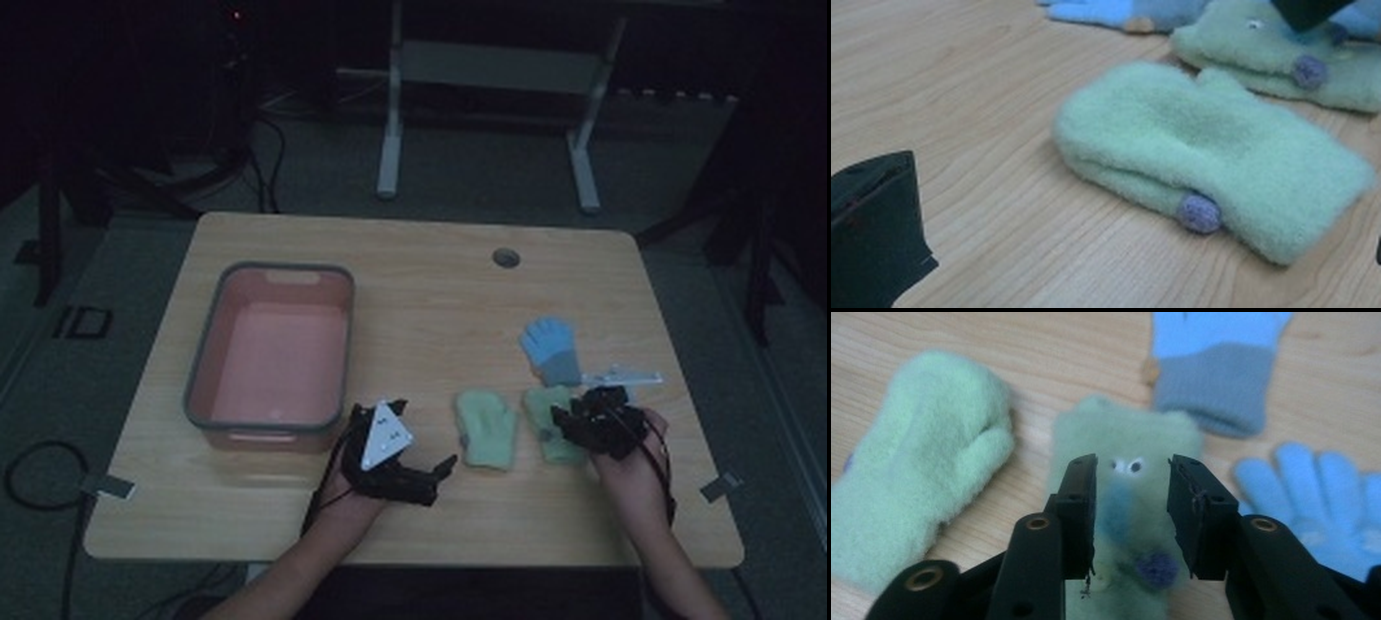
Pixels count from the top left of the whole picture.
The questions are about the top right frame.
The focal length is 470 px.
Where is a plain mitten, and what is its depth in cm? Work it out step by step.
Pixel: (1211, 156)
Opposite edges: (1082, 89), (1336, 217)
Apparent span = sqrt((1336 - 1082)^2 + (217 - 89)^2) = 284 px
True span ≈ 10.6 cm
Depth = focal length * true span / apparent span = 470 * 10.6 / 284 = 17.5 cm
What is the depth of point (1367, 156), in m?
0.201
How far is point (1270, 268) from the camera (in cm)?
15.6
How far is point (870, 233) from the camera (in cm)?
7.5
